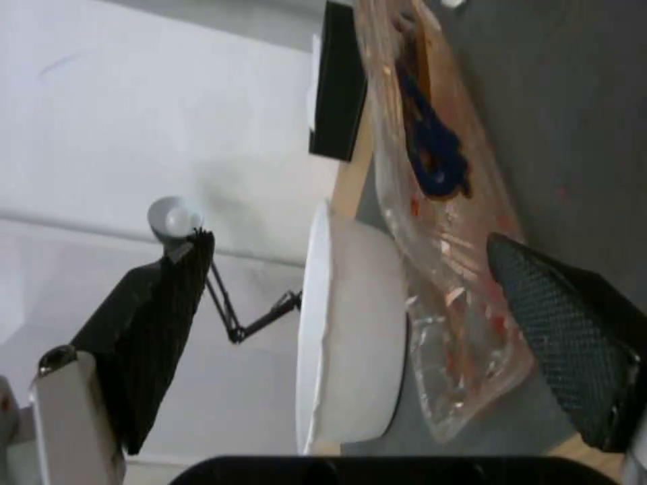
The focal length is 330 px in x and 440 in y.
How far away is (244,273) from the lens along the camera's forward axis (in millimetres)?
1103

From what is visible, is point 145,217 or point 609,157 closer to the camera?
point 609,157

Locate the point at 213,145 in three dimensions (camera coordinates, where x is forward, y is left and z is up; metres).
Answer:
(0.859, 0.292, 0.188)

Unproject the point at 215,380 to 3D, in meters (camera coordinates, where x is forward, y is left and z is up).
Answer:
(1.140, 0.381, -0.363)

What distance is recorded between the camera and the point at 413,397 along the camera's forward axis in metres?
0.332

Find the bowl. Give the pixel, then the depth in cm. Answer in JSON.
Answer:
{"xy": [353, 336], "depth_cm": 30.9}

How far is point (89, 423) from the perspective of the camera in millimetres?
63

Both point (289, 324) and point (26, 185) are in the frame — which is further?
point (289, 324)

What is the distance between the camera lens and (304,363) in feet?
1.594

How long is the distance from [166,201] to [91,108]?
0.798ft

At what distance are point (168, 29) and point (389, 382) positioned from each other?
70.2 cm

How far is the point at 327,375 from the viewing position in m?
0.302

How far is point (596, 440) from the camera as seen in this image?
74 millimetres

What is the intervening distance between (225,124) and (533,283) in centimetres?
82.8

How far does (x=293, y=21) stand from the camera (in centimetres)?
80.9

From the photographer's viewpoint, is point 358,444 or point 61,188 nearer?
point 358,444

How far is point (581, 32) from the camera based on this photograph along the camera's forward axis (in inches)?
7.28

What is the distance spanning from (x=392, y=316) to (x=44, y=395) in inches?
11.47
